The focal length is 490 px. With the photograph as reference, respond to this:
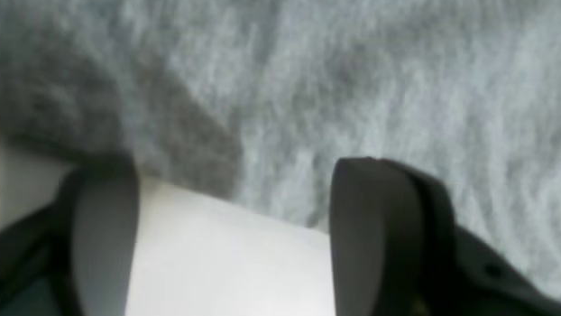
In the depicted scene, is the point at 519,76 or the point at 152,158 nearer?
the point at 152,158

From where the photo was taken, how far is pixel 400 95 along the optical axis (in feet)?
0.520

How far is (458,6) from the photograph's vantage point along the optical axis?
170mm

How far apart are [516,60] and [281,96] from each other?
9.4 centimetres

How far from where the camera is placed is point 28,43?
0.104m

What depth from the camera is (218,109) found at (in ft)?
0.417

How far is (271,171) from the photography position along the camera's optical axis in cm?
13.4

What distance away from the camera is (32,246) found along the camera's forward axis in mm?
76

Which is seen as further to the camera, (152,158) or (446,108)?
(446,108)

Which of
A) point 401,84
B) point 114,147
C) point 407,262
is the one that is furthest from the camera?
point 401,84

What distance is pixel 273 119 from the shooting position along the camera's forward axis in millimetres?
135

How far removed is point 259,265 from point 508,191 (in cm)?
9.9

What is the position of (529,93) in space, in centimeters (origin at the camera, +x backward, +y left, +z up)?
(-18.6, -8.8, 2.2)

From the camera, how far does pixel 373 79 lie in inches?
6.06

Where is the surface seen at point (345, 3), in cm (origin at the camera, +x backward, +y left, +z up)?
(-15.0, -1.8, 4.4)

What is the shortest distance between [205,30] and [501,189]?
0.118 m

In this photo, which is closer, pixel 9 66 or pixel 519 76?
pixel 9 66

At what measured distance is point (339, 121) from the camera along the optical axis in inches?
5.76

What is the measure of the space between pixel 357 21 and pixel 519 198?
3.46 inches

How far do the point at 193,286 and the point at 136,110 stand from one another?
1.85 inches

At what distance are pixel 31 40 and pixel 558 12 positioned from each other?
0.584ft

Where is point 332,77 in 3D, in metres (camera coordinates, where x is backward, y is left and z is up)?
(-0.146, -0.014, 0.022)

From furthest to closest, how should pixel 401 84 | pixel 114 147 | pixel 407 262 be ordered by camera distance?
pixel 401 84
pixel 114 147
pixel 407 262
